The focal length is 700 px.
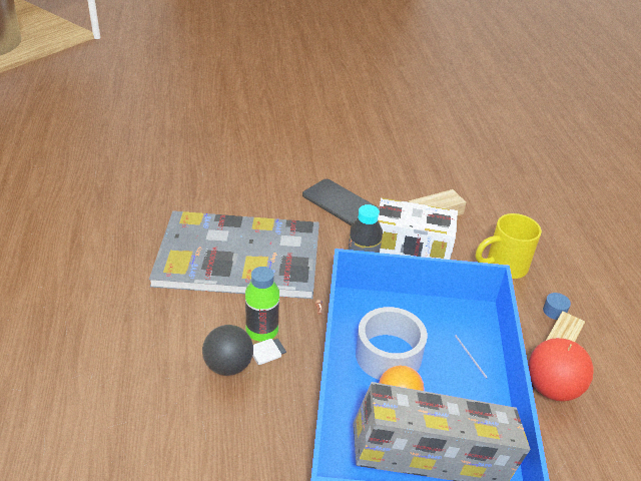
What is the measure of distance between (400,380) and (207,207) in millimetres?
508

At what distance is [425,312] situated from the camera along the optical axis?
41.21 inches

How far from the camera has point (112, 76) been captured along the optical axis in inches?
60.86

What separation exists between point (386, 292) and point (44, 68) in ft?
3.16

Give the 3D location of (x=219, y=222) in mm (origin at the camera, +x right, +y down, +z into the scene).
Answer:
(-165, -29, 1159)

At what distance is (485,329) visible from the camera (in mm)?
1027

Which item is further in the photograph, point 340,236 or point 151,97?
point 151,97

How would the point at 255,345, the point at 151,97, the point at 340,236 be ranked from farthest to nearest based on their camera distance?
1. the point at 151,97
2. the point at 340,236
3. the point at 255,345

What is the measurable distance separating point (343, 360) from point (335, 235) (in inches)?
10.65

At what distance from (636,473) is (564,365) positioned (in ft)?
0.51

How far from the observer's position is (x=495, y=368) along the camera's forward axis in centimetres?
97.0

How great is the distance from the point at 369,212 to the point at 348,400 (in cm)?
27.9

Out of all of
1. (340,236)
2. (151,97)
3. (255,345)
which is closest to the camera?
(255,345)

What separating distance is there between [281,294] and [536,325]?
38.6cm

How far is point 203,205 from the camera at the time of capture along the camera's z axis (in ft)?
3.99

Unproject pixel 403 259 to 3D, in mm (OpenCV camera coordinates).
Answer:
(122, 27, 1031)

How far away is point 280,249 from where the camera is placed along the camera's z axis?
1118 millimetres

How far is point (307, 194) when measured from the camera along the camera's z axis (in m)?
1.25

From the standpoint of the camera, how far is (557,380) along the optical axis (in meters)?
0.89

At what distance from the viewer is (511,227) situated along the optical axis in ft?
3.73

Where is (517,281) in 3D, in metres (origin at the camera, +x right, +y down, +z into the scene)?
(0.316, 0.065, 1.115)

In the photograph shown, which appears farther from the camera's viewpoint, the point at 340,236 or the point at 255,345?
the point at 340,236
